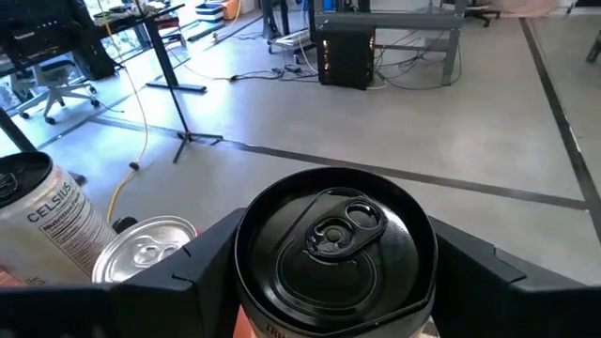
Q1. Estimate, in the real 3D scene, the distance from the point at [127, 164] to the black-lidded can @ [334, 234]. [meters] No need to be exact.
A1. 2.4

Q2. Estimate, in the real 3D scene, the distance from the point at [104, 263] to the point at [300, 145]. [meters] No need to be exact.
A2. 2.0

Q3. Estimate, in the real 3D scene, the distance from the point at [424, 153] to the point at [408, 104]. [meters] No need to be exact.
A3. 0.6

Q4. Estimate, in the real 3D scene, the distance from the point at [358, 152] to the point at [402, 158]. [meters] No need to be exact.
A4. 0.3

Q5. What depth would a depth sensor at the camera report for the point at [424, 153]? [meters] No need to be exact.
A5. 2.0

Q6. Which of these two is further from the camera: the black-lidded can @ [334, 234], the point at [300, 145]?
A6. point at [300, 145]

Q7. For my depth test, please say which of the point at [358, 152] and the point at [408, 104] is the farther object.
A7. point at [408, 104]

